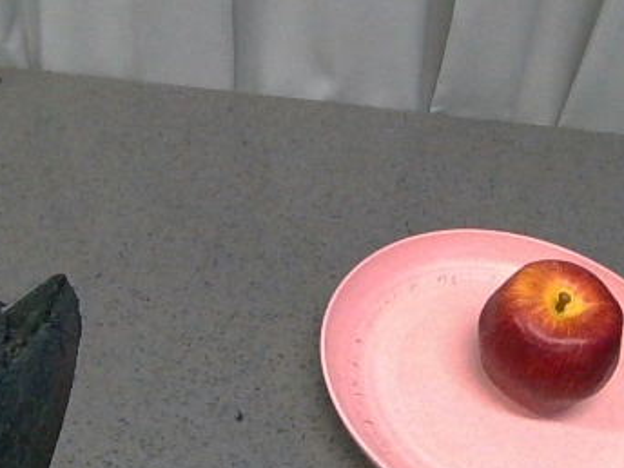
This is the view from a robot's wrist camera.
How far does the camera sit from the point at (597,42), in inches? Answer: Roughly 25.4 inches.
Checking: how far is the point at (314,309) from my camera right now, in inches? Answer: About 19.5 inches.
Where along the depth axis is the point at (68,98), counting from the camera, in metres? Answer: The depth is 0.699 metres.
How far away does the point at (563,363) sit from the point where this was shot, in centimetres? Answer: That's 38.9 centimetres.
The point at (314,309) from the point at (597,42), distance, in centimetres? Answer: Somewhere around 37.2 centimetres.
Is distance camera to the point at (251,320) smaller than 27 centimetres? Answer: No.
